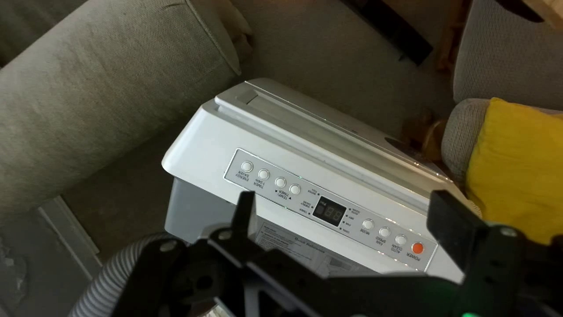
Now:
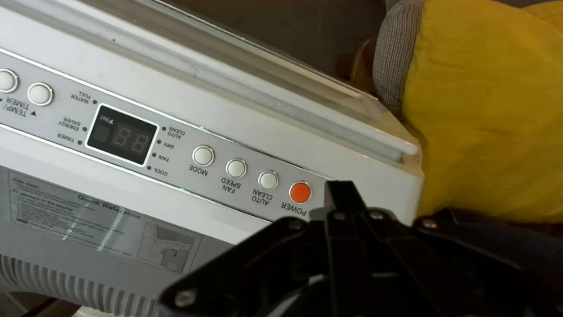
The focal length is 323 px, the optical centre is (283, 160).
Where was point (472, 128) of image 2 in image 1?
[522, 201]
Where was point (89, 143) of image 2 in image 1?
[313, 214]
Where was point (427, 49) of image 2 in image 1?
[488, 142]
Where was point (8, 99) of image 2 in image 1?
[279, 191]
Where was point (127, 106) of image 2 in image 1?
[333, 197]
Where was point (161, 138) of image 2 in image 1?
[348, 213]
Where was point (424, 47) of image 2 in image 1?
[486, 140]
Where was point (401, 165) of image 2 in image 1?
hidden
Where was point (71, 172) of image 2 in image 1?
[303, 227]
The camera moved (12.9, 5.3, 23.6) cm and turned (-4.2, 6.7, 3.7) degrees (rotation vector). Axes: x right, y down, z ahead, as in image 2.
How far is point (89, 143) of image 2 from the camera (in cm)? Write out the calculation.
Same point in image 1: (313, 214)
Lens distortion: small
With the camera's turn undone = (313, 214) rotated by (4.2, -6.7, -3.7) degrees = (278, 189)
Disparity in x = 278 - 89 = 189 px
Pixels from centre = 278 - 283 = -5 px
Depth = (focal length · move right - pixels from centre · move ahead) / disparity = (323 · 12.9 - (-5) · 23.6) / 189 = (4166.7 - (-118)) / 189 = 4284.7 / 189 = 22.7 cm
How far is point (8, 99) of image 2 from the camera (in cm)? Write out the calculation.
Same point in image 1: (279, 191)
Lens distortion: small
With the camera's turn undone = (279, 191) rotated by (4.2, -6.7, -3.7) degrees = (242, 169)
Disparity in x = 242 - 8 = 234 px
Pixels from centre = 242 - 283 = -41 px
Depth = (focal length · move right - pixels from centre · move ahead) / disparity = (323 · 12.9 - (-41) · 23.6) / 234 = (4166.7 - (-967.6)) / 234 = 5134.3 / 234 = 21.9 cm
